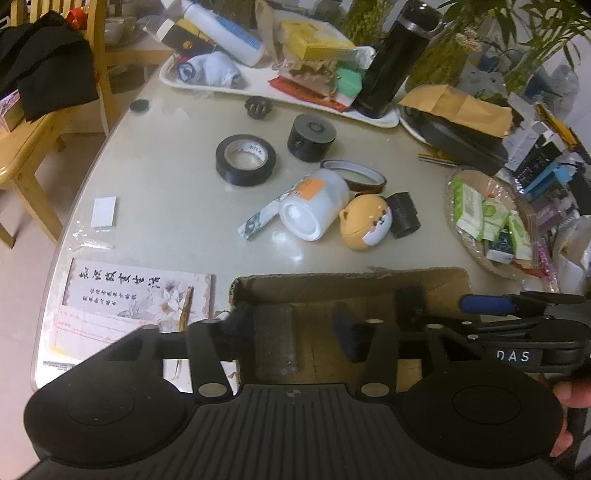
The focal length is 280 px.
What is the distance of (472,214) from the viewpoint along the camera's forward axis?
348 millimetres

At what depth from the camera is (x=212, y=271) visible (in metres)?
0.259

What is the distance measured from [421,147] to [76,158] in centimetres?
107.8

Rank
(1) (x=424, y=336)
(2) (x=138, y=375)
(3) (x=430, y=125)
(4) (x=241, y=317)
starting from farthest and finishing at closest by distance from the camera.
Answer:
(3) (x=430, y=125) > (4) (x=241, y=317) > (1) (x=424, y=336) > (2) (x=138, y=375)

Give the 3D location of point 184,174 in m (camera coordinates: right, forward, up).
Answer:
(-0.127, 0.297, 0.084)

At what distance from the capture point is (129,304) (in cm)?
22.0

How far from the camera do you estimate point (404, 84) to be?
55.1 cm

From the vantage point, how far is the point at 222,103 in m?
0.366

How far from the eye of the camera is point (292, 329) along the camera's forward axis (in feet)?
0.806

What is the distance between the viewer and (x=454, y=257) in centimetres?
35.7

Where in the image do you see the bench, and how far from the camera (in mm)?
(166, 207), 274 mm

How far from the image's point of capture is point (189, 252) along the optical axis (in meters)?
0.260

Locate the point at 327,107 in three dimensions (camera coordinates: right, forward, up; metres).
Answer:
(0.055, 0.393, 0.219)

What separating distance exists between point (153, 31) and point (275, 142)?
1.050ft

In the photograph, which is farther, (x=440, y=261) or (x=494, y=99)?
(x=494, y=99)

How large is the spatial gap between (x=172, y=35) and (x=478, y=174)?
0.613m

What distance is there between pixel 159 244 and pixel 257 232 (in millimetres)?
104

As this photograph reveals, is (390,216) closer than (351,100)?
Yes
